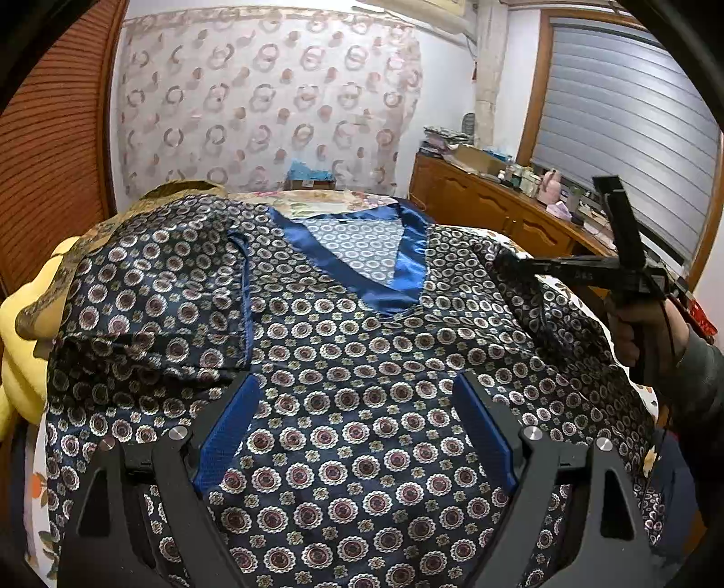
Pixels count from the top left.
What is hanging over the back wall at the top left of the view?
It's a pale curtain patterned with rings and dots.
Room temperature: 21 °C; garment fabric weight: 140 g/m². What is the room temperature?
The room temperature is 21 °C.
Depth-wise, which is further back, pixel 511,361 or pixel 196,174?
Pixel 196,174 is further away.
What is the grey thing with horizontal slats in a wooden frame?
A window blind.
Say how far pixel 511,361 is from pixel 150,400.
Roughly 287 millimetres.
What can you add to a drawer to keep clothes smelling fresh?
A lavender sachet.
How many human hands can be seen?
Just one.
